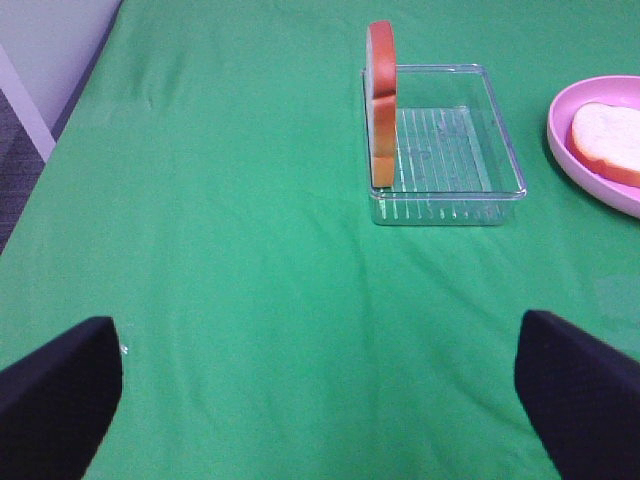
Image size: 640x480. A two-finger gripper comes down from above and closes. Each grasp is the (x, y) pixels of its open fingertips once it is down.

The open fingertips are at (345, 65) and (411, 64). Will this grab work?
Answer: Yes

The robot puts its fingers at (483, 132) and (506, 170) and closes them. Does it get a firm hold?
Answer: No

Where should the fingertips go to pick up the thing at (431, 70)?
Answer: [[342, 53], [414, 61]]

